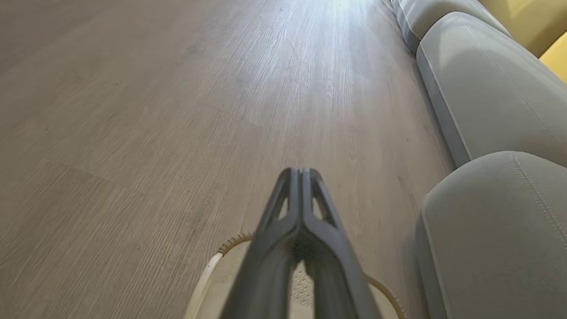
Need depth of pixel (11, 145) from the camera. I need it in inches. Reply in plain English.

Depth: 22.6 inches.

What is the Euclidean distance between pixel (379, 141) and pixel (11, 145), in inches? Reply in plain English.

Estimated: 35.1 inches.

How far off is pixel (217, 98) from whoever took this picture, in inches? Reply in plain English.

Pixel (217, 98) sits about 34.1 inches away.

